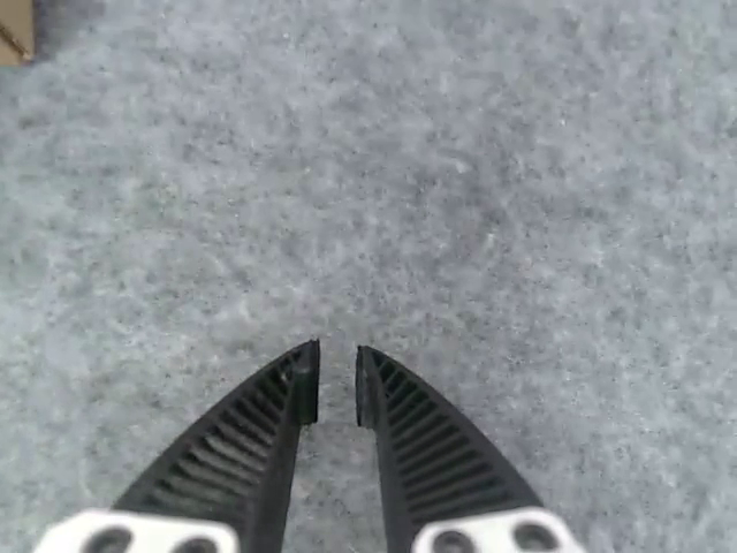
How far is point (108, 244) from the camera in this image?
0.14 meters

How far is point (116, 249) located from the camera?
136 mm

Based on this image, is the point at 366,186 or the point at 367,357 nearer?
the point at 367,357

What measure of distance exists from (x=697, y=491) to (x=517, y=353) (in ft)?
0.22

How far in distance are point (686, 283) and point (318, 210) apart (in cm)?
11.1

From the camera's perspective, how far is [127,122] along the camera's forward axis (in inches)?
5.48

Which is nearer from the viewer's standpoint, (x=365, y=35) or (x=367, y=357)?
(x=367, y=357)

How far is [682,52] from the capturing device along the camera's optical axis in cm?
16.0

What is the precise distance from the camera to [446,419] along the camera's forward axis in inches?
4.01

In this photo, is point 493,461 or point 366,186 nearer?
point 493,461

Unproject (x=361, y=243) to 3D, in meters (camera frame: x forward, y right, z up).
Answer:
(0.143, -0.005, 0.009)

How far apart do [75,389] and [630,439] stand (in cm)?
15.0

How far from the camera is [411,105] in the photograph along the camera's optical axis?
148 millimetres

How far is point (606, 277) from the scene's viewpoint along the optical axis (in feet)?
0.50

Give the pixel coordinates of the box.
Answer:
(14,28)

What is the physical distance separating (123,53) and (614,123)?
0.14 meters

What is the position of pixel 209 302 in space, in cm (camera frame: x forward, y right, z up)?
(13.7, -4.5, -0.7)

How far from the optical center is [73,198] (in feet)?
0.45
